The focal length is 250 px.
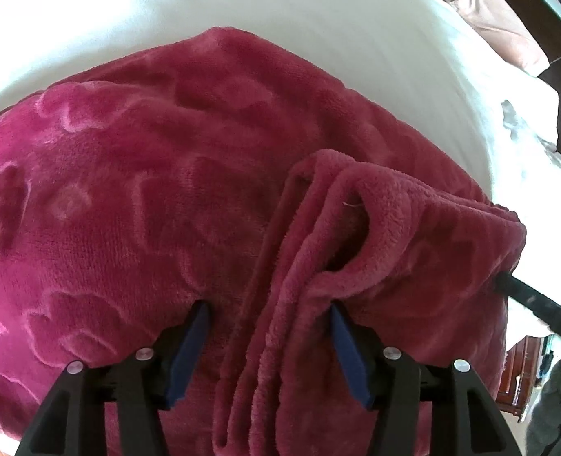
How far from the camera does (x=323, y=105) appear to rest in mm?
137

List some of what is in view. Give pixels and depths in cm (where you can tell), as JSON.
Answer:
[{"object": "white bed", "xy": [311, 23], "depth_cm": 17.0}, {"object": "pants", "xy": [156, 199]}]

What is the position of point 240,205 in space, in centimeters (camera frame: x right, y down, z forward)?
(-1.9, -1.1, 12.2)

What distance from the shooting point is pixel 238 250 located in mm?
122

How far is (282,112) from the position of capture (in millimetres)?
132

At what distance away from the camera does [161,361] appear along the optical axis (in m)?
0.070

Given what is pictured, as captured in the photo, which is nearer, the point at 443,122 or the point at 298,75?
the point at 298,75

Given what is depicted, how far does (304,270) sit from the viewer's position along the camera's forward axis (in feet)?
0.350

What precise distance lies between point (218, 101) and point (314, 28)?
131 millimetres

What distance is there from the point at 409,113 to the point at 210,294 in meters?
0.216

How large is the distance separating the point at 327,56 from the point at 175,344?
217mm

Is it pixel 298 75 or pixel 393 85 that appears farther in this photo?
pixel 393 85

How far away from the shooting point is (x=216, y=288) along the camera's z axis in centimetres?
11.9

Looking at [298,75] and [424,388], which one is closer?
[424,388]

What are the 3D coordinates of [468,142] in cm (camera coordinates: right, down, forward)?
(21.7, -10.0, 22.0)

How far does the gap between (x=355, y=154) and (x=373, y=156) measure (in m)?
0.013

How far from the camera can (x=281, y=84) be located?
0.439 ft

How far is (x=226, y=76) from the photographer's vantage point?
0.415 feet
